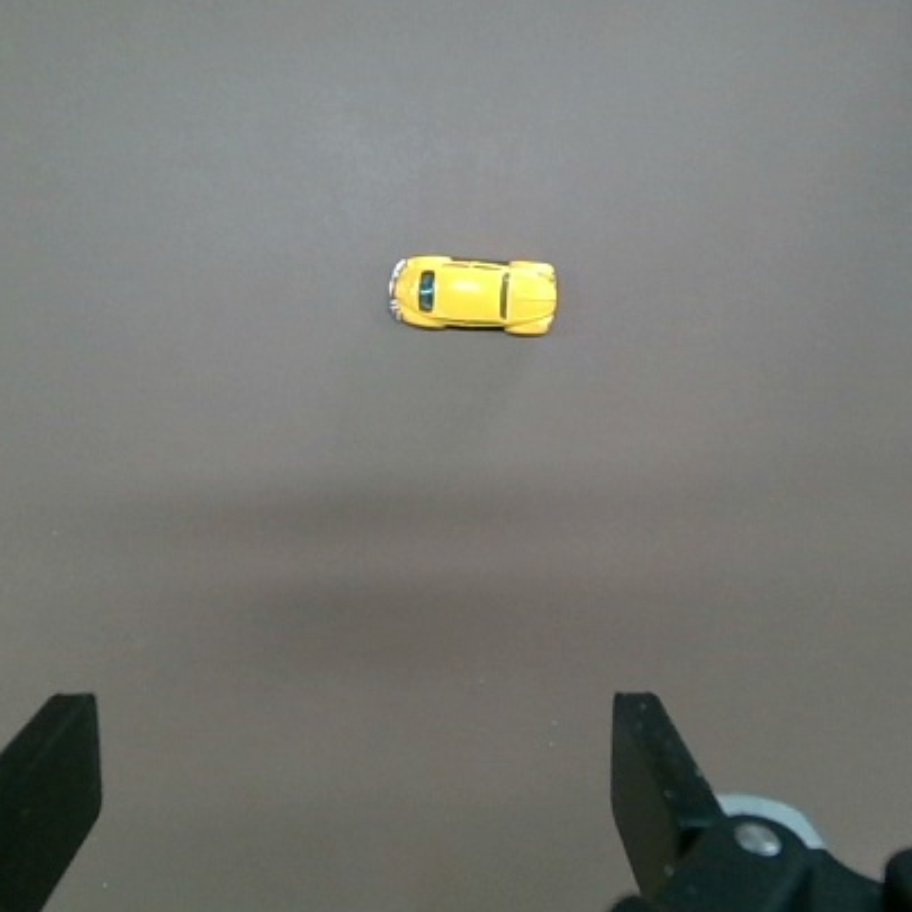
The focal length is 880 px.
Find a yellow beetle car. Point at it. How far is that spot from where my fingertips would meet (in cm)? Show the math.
Where the fingertips would meet: pixel (359, 711), depth: about 16.4 cm
Yellow beetle car: pixel (435, 291), depth: about 55.9 cm
Ahead = object depth - fingertip depth = 55.9 - 16.4 = 39.5 cm
Right of the fingertips: about 2.4 cm
Down from the fingertips: about -12.0 cm
Straight-line distance = sqrt(ahead^2 + right^2 + down^2) = sqrt(39.5^2 + 2.4^2 + (-12.0)^2) = 41.4 cm
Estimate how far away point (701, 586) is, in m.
0.62
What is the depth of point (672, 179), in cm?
58.6
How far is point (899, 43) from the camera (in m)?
0.58
